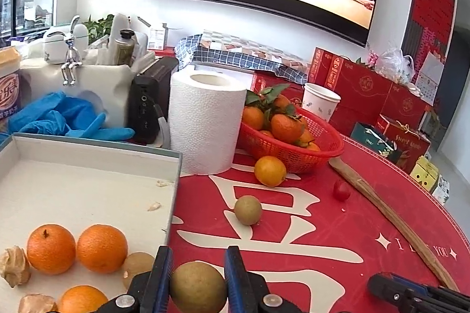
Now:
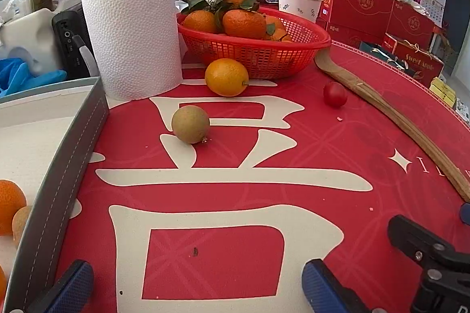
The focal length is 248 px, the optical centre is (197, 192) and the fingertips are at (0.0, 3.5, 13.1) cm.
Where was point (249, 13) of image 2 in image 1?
[293, 120]
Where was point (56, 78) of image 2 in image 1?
[127, 135]
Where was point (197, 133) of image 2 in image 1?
[256, 218]
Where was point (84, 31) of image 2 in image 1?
[162, 102]
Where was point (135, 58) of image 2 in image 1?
[209, 143]
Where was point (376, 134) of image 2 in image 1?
[367, 222]
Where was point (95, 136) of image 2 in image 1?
[174, 202]
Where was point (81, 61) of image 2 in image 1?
[151, 127]
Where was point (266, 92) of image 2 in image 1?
[294, 185]
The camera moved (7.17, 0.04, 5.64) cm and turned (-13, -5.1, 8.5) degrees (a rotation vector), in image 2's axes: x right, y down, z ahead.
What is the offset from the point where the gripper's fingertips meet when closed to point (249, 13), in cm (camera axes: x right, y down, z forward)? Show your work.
Same point in image 1: (293, 120)
Lens distortion: significant, but it mostly cancels in the depth
With the camera's turn undone = (293, 120) rotated by (13, 5.1, -8.5) degrees = (313, 31)
Disparity in x = 313 - 249 = 64 px
Pixels from centre = 313 - 197 = 116 px
Depth = (focal length · move right - pixels from centre · move ahead) / disparity = (248 · 7.17 - 116 · 5.64) / 64 = (1778.16 - 654.24) / 64 = 1123.92 / 64 = 17.6 cm
Right of the camera ≈ 4.7 cm
Down from the camera ≈ -16.0 cm
Offset = (right, down, depth) - fingertips = (4.7, -16.0, 17.6) - (0.0, 3.5, 13.1) = (4.7, -19.5, 4.5) cm
Between the fingers? no
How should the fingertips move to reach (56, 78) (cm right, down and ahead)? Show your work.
Same point in image 1: (127, 135)
Lens distortion: too large to triangulate
Depth ≈ 20.0 cm
Right of the camera ≈ -14.0 cm
Down from the camera ≈ -11.4 cm
Offset = (right, down, depth) - fingertips = (-14.0, -11.4, 20.0) - (0.0, 3.5, 13.1) = (-14.0, -14.9, 6.9) cm
Between the fingers? no
